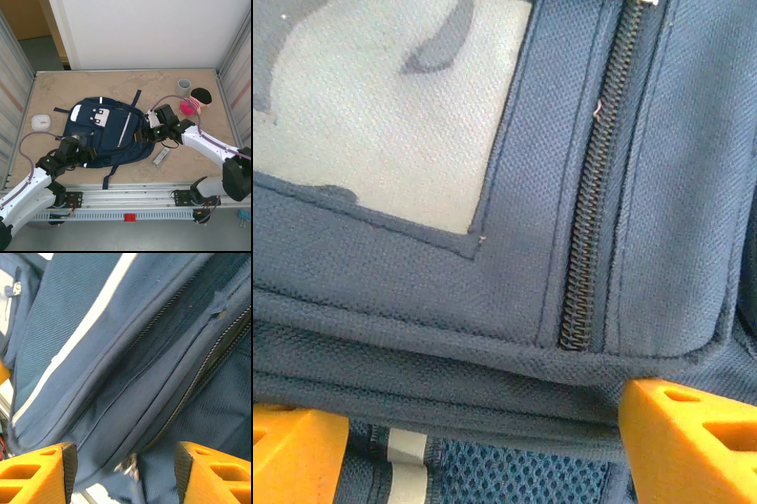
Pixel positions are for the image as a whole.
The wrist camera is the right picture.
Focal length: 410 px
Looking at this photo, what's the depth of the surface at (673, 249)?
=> approx. 0.096 metres
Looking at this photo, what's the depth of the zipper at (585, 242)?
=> approx. 0.092 metres
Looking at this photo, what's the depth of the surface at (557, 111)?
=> approx. 0.089 metres
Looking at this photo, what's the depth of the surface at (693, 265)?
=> approx. 0.096 metres
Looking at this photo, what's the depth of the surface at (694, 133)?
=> approx. 0.099 metres
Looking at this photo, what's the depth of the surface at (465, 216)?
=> approx. 0.086 metres
